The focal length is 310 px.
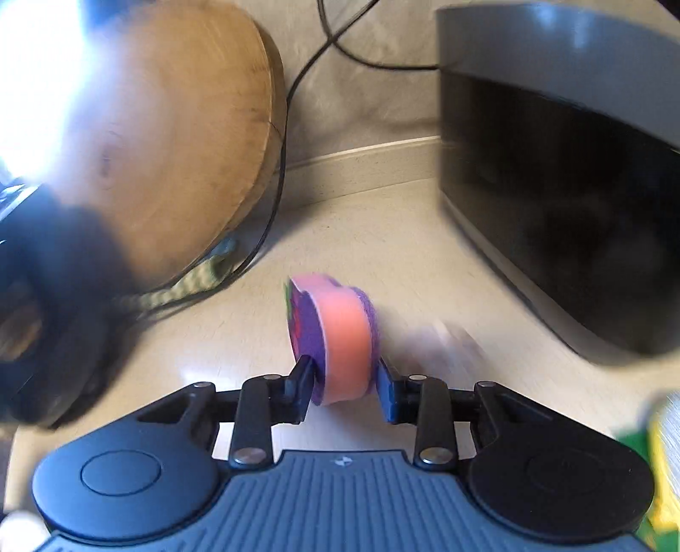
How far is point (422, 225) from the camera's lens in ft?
1.04

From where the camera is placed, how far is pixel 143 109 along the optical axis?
22.2cm

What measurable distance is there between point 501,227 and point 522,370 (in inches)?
4.31

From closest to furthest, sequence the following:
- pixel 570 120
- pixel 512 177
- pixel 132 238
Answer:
pixel 570 120 → pixel 512 177 → pixel 132 238

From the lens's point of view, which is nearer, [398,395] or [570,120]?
[398,395]

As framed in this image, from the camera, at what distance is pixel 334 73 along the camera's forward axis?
1.083 feet

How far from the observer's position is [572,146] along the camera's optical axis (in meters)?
0.13

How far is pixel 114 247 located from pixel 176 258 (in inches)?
3.14

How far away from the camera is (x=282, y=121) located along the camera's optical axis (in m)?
0.26

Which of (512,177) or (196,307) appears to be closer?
(512,177)

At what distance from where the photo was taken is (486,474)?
0.157ft

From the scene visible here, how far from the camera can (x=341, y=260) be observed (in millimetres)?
296

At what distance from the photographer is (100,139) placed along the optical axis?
232mm

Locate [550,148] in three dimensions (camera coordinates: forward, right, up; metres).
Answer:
(0.147, 0.123, 0.082)

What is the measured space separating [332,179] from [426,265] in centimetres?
20.2

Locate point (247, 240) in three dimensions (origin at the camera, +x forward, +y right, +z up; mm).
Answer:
(321, -101, 48)

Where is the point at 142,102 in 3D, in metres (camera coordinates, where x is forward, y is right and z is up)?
(0.219, -0.192, 0.175)

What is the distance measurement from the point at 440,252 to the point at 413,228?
0.158 feet

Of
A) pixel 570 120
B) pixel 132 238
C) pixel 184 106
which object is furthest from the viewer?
pixel 132 238

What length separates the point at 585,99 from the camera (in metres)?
0.11

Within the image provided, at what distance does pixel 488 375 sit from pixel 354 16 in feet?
1.34

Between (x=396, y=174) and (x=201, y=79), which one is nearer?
(x=201, y=79)

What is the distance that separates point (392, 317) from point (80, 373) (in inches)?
11.01
